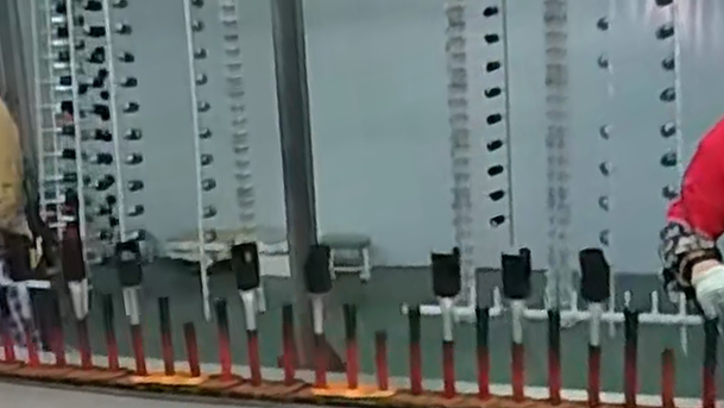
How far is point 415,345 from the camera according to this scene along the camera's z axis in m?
1.335

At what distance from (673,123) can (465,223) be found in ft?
2.300

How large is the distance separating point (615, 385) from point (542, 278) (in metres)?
1.600

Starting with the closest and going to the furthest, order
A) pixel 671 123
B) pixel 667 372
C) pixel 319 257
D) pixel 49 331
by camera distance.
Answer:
pixel 667 372
pixel 319 257
pixel 49 331
pixel 671 123

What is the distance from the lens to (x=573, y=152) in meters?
2.747

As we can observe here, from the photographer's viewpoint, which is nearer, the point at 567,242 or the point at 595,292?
the point at 595,292

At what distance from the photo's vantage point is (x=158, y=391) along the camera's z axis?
1453 millimetres

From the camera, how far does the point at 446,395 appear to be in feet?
4.367

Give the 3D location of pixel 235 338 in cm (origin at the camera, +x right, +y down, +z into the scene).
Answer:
(-20.5, 21.9, 142.5)

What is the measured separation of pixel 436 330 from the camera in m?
1.323

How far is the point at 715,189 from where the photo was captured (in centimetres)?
173.8

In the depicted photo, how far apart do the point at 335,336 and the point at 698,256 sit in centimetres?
74.5

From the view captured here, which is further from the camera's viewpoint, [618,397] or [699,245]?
[699,245]

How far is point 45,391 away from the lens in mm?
1458

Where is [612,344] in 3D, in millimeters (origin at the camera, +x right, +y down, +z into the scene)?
(355, 198, 1247)

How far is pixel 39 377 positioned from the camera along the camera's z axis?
1.483 m

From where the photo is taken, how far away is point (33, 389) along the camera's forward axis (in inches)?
58.02

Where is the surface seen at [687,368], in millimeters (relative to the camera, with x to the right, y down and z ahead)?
(452, 228, 1226)

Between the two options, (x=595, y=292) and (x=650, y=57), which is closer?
(x=595, y=292)

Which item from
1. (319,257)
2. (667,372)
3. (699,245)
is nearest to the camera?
(667,372)

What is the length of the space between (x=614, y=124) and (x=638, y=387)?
1.560 m

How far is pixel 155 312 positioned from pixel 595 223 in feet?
5.461

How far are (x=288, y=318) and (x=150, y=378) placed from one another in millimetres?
275
